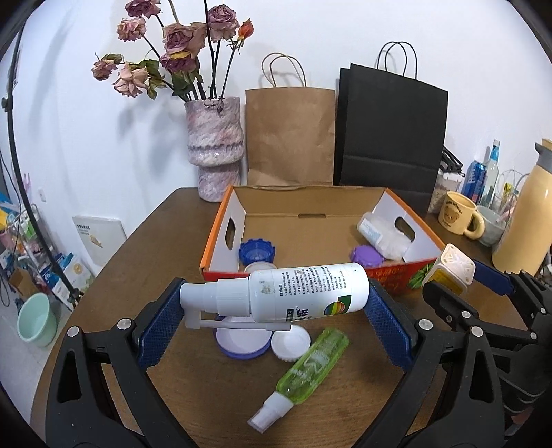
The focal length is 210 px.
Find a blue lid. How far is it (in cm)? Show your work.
Pixel: (254, 251)
Edge pixels: (239, 253), (275, 249)
Span in pixels = √((275 - 239)² + (253 - 249)²) = 36 px
Real span ≈ 5.3 cm
Depth = focal length × real span / span in pixels = 210 × 5.3 / 36 = 30.9 cm
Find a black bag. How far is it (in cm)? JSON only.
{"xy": [392, 119], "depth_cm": 35.5}
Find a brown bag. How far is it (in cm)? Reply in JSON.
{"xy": [290, 123], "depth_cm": 42.7}
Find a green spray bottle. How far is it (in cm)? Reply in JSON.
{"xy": [296, 386], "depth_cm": 13.8}
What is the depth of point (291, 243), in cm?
35.7
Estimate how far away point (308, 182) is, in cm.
47.1
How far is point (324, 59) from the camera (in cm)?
38.8
